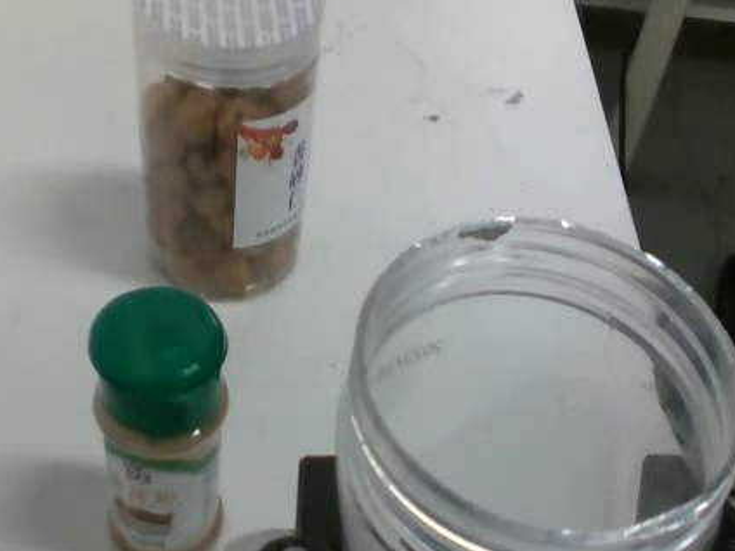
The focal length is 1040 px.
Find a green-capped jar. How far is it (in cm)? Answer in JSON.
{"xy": [158, 340], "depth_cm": 27.3}
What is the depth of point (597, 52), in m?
1.531
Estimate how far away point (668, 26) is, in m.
1.167
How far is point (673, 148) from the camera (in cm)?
138.5
